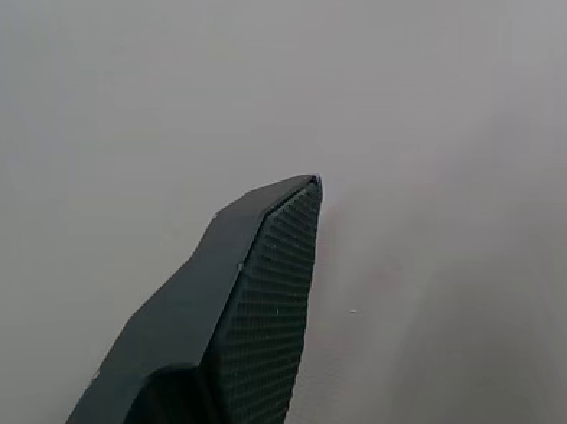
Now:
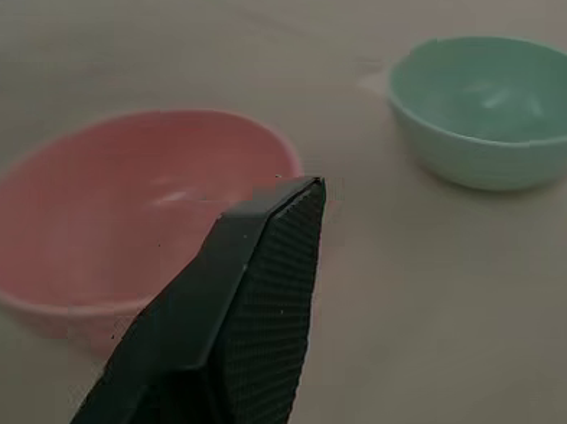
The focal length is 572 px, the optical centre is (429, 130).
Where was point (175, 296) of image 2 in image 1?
on the gripper
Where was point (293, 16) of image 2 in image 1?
out of view
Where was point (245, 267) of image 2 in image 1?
on the gripper
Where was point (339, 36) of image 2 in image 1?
out of view
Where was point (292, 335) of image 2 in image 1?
on the gripper
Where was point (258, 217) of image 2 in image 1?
on the gripper
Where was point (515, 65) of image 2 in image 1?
out of view
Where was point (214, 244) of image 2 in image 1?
on the gripper
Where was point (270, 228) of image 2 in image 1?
on the gripper
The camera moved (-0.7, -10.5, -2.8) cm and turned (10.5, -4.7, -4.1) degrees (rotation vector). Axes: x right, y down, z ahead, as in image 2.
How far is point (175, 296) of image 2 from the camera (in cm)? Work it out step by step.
Match in image 1: it moves with the camera, so can't triangulate
Depth ≈ 6.3 cm
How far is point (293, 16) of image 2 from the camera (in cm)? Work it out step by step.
Match in image 1: out of view, so can't triangulate
Depth ≈ 52.5 cm
